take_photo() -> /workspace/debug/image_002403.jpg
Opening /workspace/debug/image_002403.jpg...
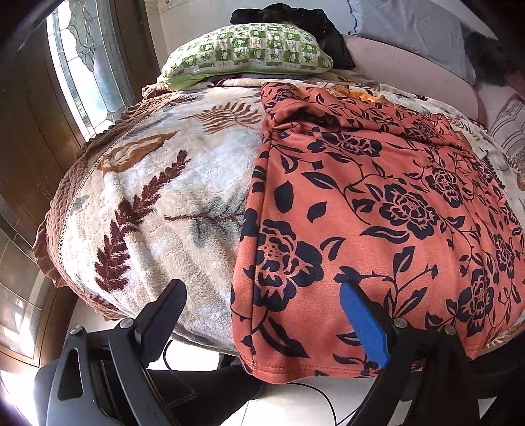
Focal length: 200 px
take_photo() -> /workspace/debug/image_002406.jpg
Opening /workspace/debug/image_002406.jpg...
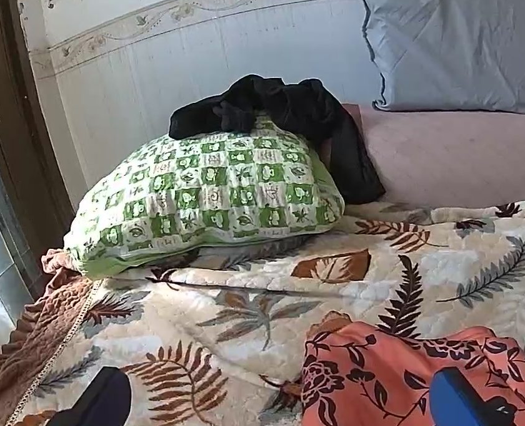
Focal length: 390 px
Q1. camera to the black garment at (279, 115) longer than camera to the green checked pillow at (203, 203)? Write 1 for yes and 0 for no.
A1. 1

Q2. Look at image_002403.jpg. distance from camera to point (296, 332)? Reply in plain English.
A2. The depth is 129mm.

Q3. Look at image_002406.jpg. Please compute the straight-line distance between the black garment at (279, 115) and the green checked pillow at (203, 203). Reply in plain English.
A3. Estimated: 264mm.

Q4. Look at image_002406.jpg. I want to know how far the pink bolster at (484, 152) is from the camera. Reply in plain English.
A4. Somewhere near 688mm.

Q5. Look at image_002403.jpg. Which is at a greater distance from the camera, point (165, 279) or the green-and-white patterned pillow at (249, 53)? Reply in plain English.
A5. The green-and-white patterned pillow at (249, 53) is further.

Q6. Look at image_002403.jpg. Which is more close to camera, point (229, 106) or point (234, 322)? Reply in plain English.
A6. The closer one is point (234, 322).

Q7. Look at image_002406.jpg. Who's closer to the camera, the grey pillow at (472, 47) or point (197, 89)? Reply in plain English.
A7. The grey pillow at (472, 47), it seems.

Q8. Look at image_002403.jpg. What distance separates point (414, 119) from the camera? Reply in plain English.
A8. About 293mm.

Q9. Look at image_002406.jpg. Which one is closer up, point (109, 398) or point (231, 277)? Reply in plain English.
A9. Point (109, 398), by the look of it.

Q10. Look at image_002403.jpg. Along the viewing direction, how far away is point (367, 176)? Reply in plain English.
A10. Roughly 182mm from the viewpoint.

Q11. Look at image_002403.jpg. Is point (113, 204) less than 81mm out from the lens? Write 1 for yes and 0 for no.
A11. 0

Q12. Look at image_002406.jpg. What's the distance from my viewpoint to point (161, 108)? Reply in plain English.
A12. About 1089mm from the camera.

